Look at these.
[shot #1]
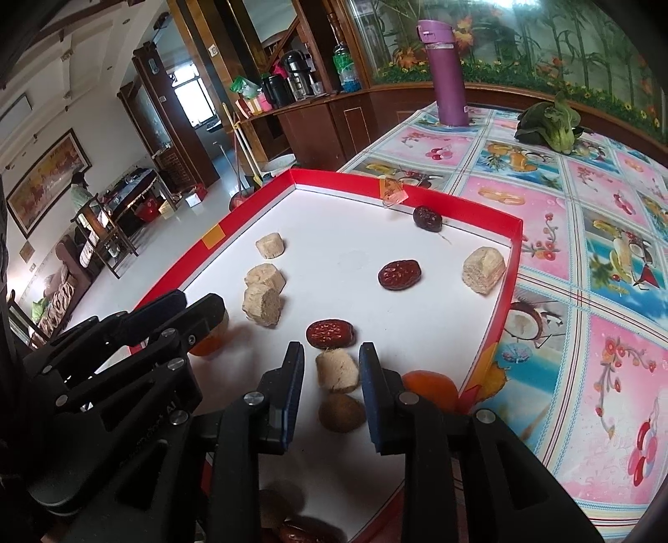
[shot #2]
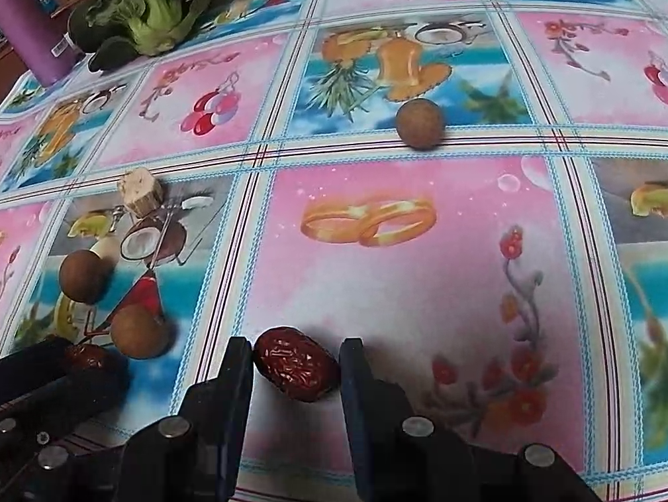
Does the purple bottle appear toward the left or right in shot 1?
right
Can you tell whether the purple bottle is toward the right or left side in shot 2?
left
